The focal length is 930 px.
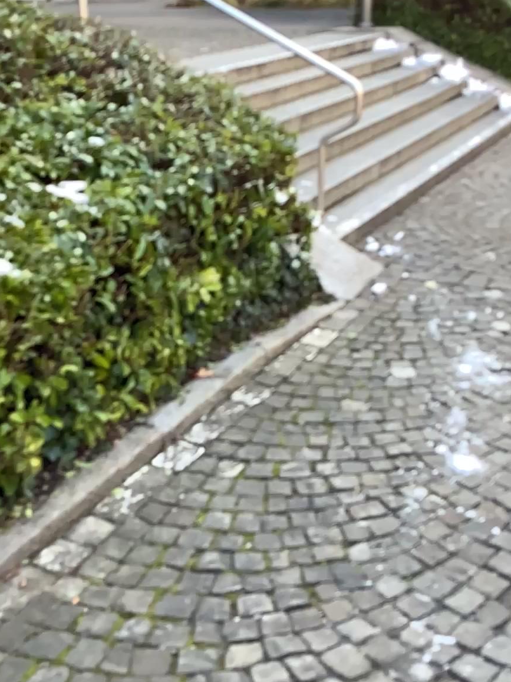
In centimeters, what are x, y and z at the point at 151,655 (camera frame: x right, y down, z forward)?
(-26, 79, 238)

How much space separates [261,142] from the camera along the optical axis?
4.41 m

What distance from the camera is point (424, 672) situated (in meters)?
2.29

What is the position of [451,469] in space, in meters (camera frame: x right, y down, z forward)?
(0.68, 0.44, 3.24)

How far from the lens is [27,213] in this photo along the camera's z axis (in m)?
3.08

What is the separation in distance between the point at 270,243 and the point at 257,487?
4.96 feet

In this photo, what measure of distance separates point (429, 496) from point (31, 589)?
1.29m

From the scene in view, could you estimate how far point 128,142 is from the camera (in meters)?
3.83

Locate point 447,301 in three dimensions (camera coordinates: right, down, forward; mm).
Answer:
(993, -205, 4825)

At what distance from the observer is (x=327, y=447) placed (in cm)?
340

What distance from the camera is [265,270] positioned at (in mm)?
4323

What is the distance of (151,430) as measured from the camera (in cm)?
348

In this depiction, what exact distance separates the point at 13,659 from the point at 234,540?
2.49ft

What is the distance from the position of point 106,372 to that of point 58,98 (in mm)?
1297

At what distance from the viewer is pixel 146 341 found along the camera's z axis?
3465 millimetres

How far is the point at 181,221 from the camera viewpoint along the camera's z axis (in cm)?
373
